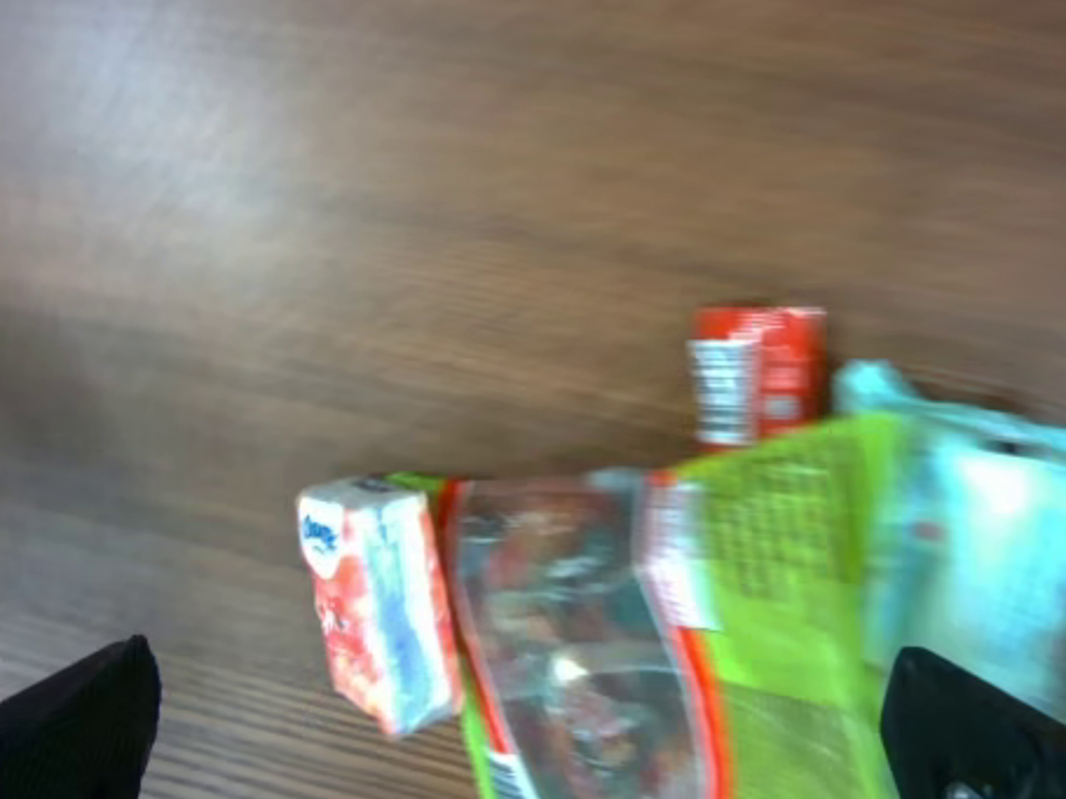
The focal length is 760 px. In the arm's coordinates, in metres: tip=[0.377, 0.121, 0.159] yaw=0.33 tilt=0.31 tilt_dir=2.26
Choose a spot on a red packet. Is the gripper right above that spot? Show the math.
Red packet: pixel (757, 343)
Spot straight below the gripper: (576, 435)
Offset right in the picture: about 0.057 m
Offset up in the picture: about 0.033 m
Picture right, in the arm's axes = (cos(yaw), sin(yaw)) = (cos(0.33), sin(0.33)) = (0.946, 0.324)
Picture up, in the arm's axes = (-sin(yaw), cos(yaw)) = (-0.324, 0.946)
Move = offset right * picture right + offset up * picture up = 0.057 * (0.946, 0.324) + 0.033 * (-0.324, 0.946) = (0.043, 0.050) m
Target = tip + move = (0.377, 0.121) + (0.043, 0.050) = (0.420, 0.171) m
Length of the move = sqrt(0.043^2 + 0.050^2) = 0.066 m
Lined up (within 0.02 m)? 0.066 >= 0.02, so no
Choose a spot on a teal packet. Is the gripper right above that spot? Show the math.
Teal packet: pixel (1020, 490)
Spot straight below the gripper: (576, 435)
Offset right in the picture: about 0.122 m
Offset up in the picture: about -0.004 m
Picture right, in the arm's axes = (cos(yaw), sin(yaw)) = (cos(0.33), sin(0.33)) = (0.946, 0.324)
Picture up, in the arm's axes = (-sin(yaw), cos(yaw)) = (-0.324, 0.946)
Move = offset right * picture right + offset up * picture up = 0.122 * (0.946, 0.324) + (-0.004) * (-0.324, 0.946) = (0.117, 0.036) m
Target = tip + move = (0.377, 0.121) + (0.117, 0.036) = (0.494, 0.157) m
Length of the move = sqrt(0.117^2 + 0.036^2) = 0.122 m
Lined up (within 0.02 m)? 0.122 >= 0.02, so no
